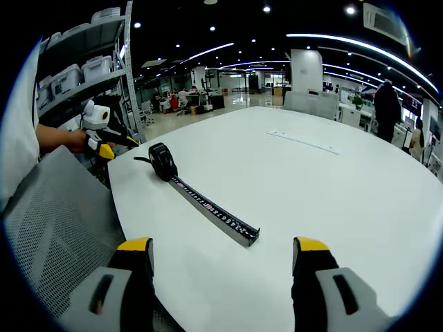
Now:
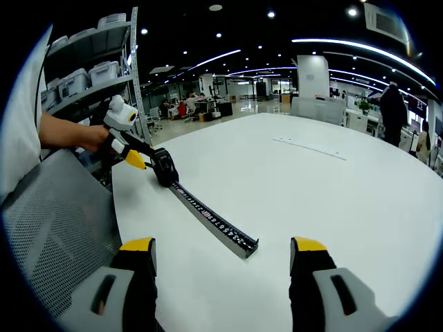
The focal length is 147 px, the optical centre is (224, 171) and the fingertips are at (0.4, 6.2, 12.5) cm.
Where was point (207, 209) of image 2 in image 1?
[208, 202]
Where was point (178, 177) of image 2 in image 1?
[177, 171]
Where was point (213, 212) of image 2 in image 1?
[214, 204]
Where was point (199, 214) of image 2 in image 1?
[201, 206]
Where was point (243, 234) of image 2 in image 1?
[245, 224]
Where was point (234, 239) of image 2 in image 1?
[236, 229]
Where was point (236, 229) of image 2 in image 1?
[238, 220]
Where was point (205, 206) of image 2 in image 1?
[206, 199]
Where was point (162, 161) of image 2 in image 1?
[161, 156]
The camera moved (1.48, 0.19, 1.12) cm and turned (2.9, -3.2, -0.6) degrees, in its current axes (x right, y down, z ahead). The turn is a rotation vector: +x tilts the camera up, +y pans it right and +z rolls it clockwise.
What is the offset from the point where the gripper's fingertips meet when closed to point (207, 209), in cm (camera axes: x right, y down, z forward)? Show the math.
Match in image 1: (208, 202)
Lens distortion: small
With the camera's turn undone = (208, 202) rotated by (-2.9, 3.2, 0.6) degrees = (216, 210)
Parallax in x = 216 − 207 = 9 px, too small to triangulate
Estimated depth ≈ 24.5 cm
Right of the camera ≈ -2.9 cm
Down from the camera ≈ 6.7 cm
Offset = (right, down, depth) − fingertips = (-2.9, 6.7, 24.5) − (0.4, 6.2, 12.5) = (-3.3, 0.5, 12.0) cm
Would closing now pinch that exact spot? no
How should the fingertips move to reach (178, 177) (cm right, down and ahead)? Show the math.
Match in image 1: (177, 171)
Lens distortion: small
With the camera's turn undone = (177, 171) rotated by (-2.9, 3.2, 0.6) degrees = (186, 178)
Parallax in x = 186 − 178 = 8 px, too small to triangulate
Estimated depth ≈ 34.2 cm
Right of the camera ≈ -11.1 cm
Down from the camera ≈ 1.5 cm
Offset = (right, down, depth) − fingertips = (-11.1, 1.5, 34.2) − (0.4, 6.2, 12.5) = (-11.5, -4.7, 21.7) cm
Would closing now pinch that exact spot? no
